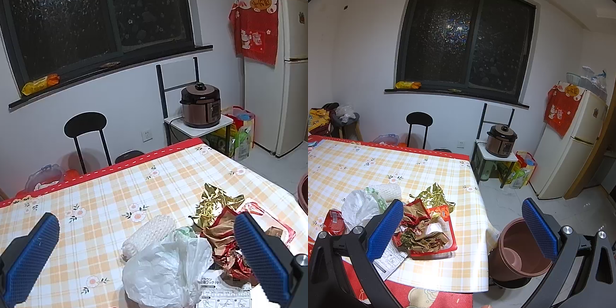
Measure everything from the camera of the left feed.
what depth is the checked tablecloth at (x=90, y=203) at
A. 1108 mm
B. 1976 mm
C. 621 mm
C.

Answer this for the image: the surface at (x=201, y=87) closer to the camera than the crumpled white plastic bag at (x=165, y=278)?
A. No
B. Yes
A.

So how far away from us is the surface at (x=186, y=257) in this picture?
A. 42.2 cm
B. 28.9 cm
B.

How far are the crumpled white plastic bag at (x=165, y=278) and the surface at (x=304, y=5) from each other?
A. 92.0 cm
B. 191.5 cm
B.

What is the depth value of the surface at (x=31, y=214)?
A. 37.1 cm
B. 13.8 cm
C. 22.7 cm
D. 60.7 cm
D.

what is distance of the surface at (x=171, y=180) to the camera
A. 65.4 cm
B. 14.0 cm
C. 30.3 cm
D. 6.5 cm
A.

